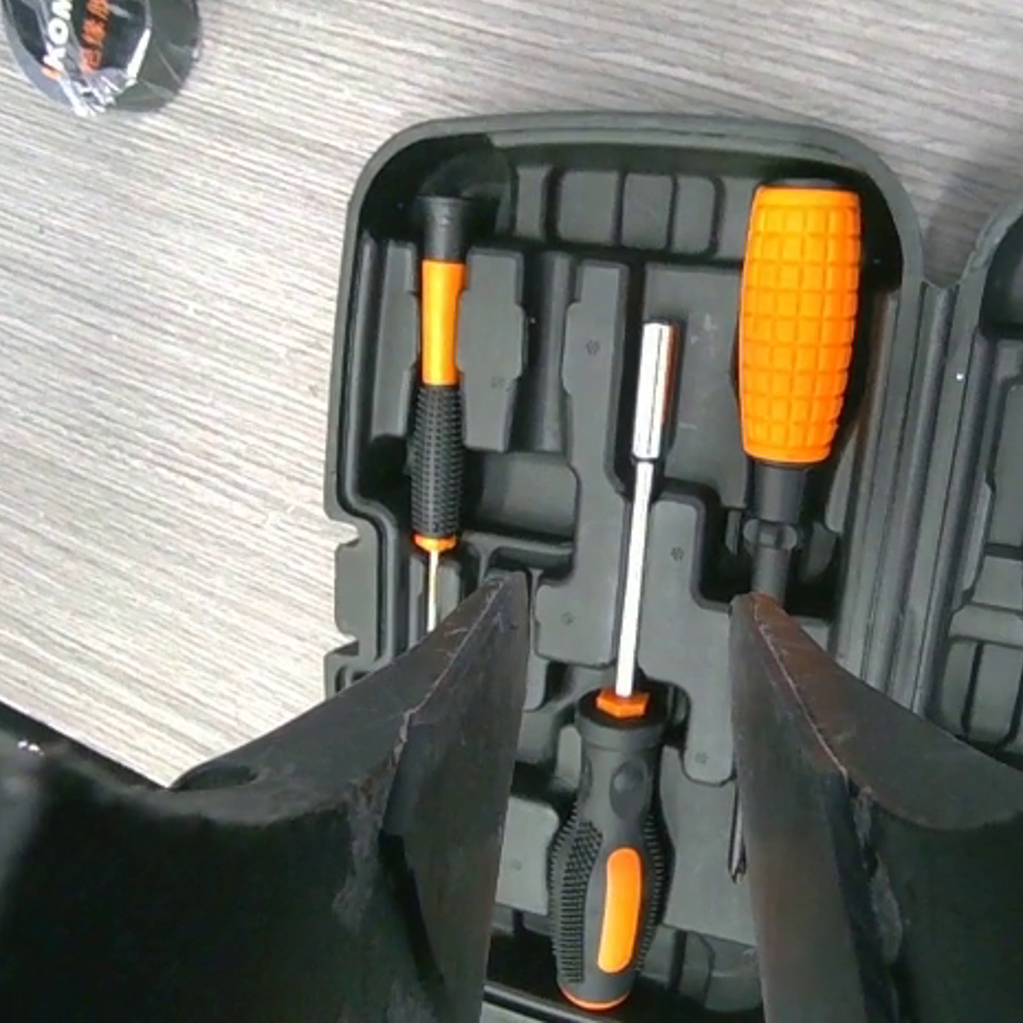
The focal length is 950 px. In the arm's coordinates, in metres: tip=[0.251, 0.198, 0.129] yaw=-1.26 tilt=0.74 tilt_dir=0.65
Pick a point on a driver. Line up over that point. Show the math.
Driver: pixel (645, 496)
Where the gripper would land: (744, 491)
Offset right in the image ~ -0.024 m
Offset up in the image ~ -0.001 m
Image right, in the arm's axes = (cos(yaw), sin(yaw)) = (cos(-1.26), sin(-1.26)) = (0.306, -0.952)
Image up, in the arm's axes = (-sin(yaw), cos(yaw)) = (0.952, 0.306)
Move = offset right * image right + offset up * image up = -0.024 * (0.306, -0.952) + (-0.001) * (0.952, 0.306) = (-0.008, 0.023) m
Goal = tip + move = (0.251, 0.198) + (-0.008, 0.023) = (0.243, 0.221) m
Distance to move = sqrt((-0.008)**2 + 0.023**2) = 0.024 m
Lined up already (within 0.02 m)? 0.024 >= 0.02, so no
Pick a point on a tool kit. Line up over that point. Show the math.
Tool kit: pixel (361, 375)
Where the gripper would land: (744, 491)
Offset right in the image ~ -0.101 m
Offset up in the image ~ 0.028 m
Image right, in the arm's axes = (cos(yaw), sin(yaw)) = (cos(-1.26), sin(-1.26)) = (0.306, -0.952)
Image up, in the arm's axes = (-sin(yaw), cos(yaw)) = (0.952, 0.306)
Move = offset right * image right + offset up * image up = -0.101 * (0.306, -0.952) + 0.028 * (0.952, 0.306) = (-0.004, 0.105) m
Goal = tip + move = (0.251, 0.198) + (-0.004, 0.105) = (0.247, 0.303) m
Distance to move = sqrt((-0.004)**2 + 0.105**2) = 0.105 m
Lined up already (within 0.02 m)? 0.105 >= 0.02, so no
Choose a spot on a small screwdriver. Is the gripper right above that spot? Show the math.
Small screwdriver: pixel (434, 410)
Where the gripper would land: (744, 491)
Offset right in the image ~ -0.082 m
Offset up in the image ~ 0.019 m
Image right, in the arm's axes = (cos(yaw), sin(yaw)) = (cos(-1.26), sin(-1.26)) = (0.306, -0.952)
Image up, in the arm's axes = (-sin(yaw), cos(yaw)) = (0.952, 0.306)
Move = offset right * image right + offset up * image up = -0.082 * (0.306, -0.952) + 0.019 * (0.952, 0.306) = (-0.007, 0.084) m
Goal = tip + move = (0.251, 0.198) + (-0.007, 0.084) = (0.244, 0.282) m
Distance to move = sqrt((-0.007)**2 + 0.084**2) = 0.084 m
Lined up (within 0.02 m)? 0.084 >= 0.02, so no
